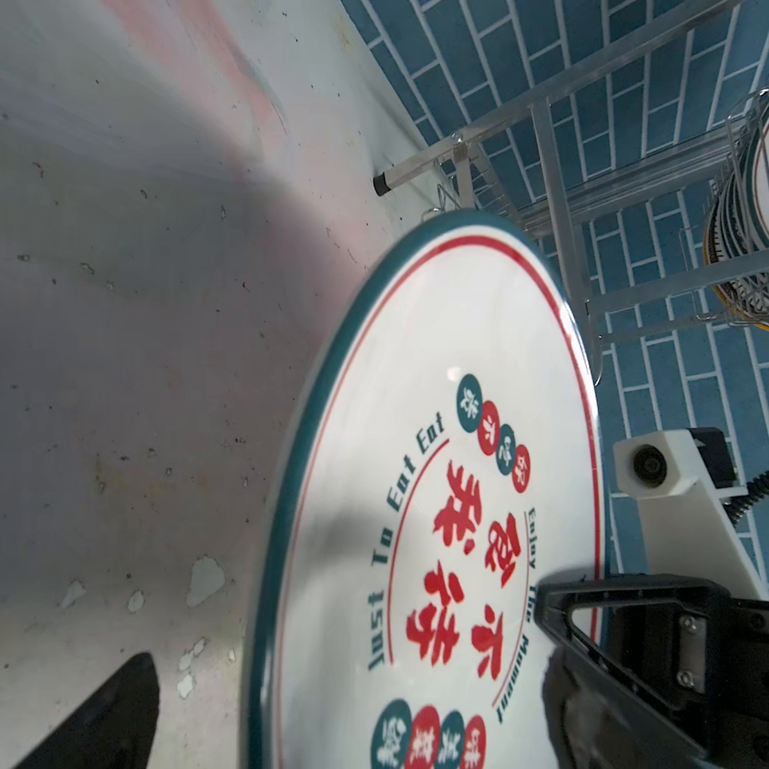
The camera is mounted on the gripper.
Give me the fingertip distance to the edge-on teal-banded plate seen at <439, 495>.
The edge-on teal-banded plate seen at <439, 495> is 62 millimetres away.
